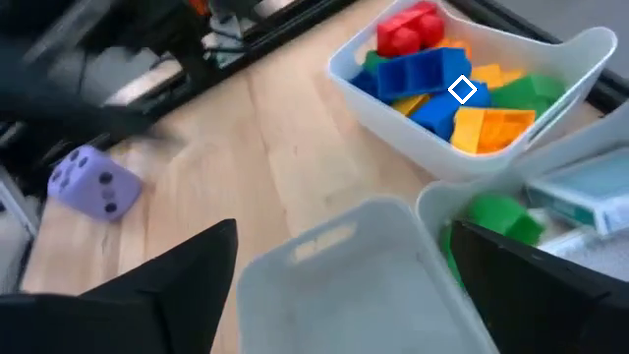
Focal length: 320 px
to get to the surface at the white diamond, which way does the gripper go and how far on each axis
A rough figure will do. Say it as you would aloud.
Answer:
right by ten centimetres, then up by three centimetres, then forward by sixteen centimetres
